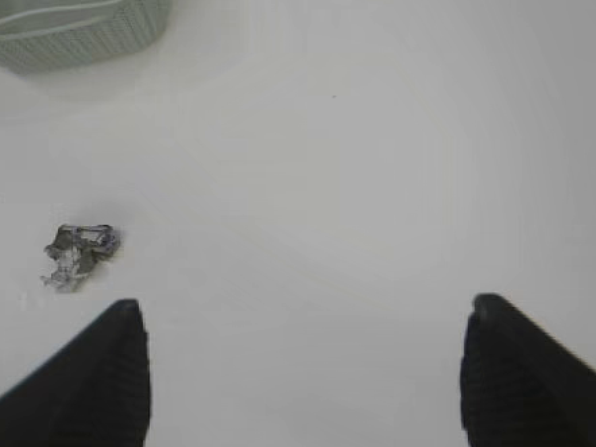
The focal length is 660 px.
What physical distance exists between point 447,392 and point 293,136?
0.639 ft

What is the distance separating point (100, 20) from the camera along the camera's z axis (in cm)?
38.7

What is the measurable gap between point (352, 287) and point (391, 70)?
15.6 cm

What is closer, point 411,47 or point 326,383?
point 326,383

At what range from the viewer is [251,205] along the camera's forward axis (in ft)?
1.465

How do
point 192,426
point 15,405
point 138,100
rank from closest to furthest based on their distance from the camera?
point 15,405 → point 192,426 → point 138,100

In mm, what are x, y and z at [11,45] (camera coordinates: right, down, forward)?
(-172, -108, 397)

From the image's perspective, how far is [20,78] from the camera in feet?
1.524

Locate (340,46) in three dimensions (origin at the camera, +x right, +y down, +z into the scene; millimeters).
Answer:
(30, -127, 467)

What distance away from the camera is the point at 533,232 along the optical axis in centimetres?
44.1

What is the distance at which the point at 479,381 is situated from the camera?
112 mm

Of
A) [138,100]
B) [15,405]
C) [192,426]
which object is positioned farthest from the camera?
[138,100]

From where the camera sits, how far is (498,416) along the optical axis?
0.104 m

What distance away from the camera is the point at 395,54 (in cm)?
46.5

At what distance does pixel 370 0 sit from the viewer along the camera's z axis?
473 mm

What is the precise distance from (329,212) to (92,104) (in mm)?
182

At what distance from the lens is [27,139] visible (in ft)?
1.497

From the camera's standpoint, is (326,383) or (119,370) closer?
(119,370)

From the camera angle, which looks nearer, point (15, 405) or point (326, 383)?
point (15, 405)

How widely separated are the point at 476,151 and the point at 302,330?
0.557ft

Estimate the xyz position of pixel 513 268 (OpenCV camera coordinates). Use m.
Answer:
(0.142, 0.030, 0.437)

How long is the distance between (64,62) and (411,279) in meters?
0.274

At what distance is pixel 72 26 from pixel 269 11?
0.146m
